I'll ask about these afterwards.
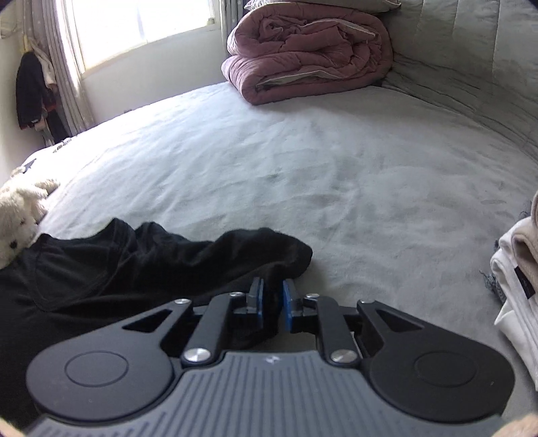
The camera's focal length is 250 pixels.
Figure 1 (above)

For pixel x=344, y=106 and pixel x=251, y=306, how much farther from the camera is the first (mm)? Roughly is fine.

424

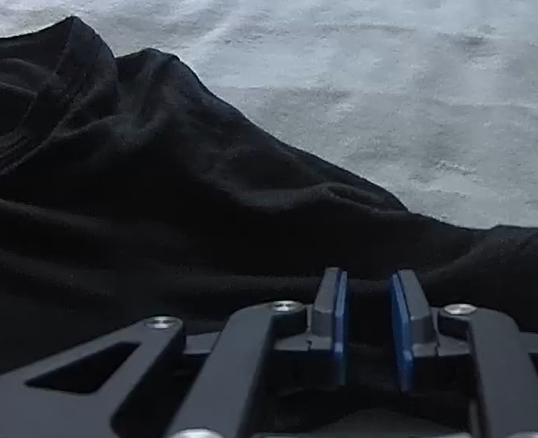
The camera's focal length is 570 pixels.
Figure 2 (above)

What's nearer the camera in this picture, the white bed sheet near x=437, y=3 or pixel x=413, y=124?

pixel x=413, y=124

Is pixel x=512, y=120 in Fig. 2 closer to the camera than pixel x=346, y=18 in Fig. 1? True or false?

true

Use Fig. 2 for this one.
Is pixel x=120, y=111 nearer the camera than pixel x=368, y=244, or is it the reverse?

pixel x=368, y=244

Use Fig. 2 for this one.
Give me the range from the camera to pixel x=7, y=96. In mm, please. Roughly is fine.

251

